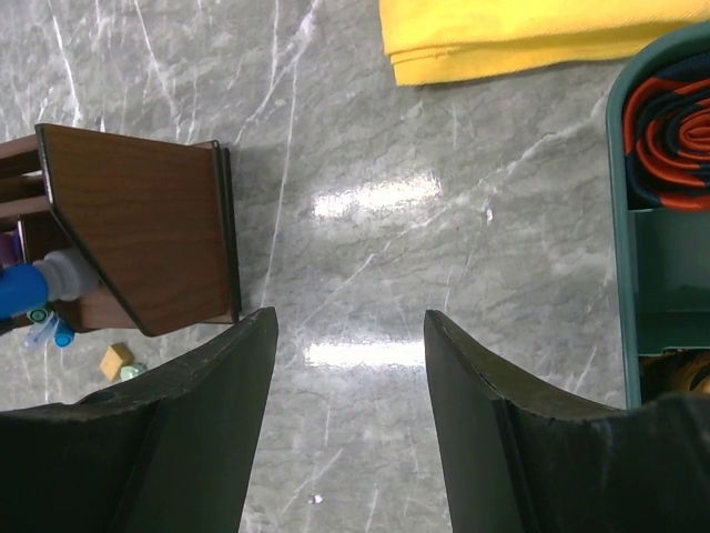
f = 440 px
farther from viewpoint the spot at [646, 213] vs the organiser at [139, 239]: The organiser at [139, 239].
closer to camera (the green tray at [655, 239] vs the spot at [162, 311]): The green tray at [655, 239].
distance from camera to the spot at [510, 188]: 26.6 cm.
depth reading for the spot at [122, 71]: 39.0 cm.
